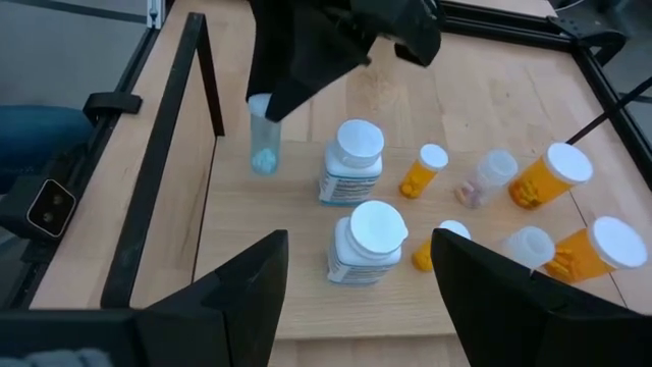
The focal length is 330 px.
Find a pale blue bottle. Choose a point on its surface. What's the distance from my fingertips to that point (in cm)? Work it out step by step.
Where the fingertips would meet: pixel (360, 242), depth ≈ 10.9 cm
Pale blue bottle: pixel (263, 143), depth ≈ 25.7 cm
Forward = object depth - fingertip depth = 25.7 - 10.9 = 14.8 cm
Right of the fingertips ≈ -6.1 cm
Down from the fingertips ≈ -5.2 cm
Distance = √(forward² + right² + down²) = √(14.8² + (-6.1)² + (-5.2)²) = 16.8 cm
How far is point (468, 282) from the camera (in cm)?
8.3
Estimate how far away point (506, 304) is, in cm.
6.8
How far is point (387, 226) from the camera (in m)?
0.226
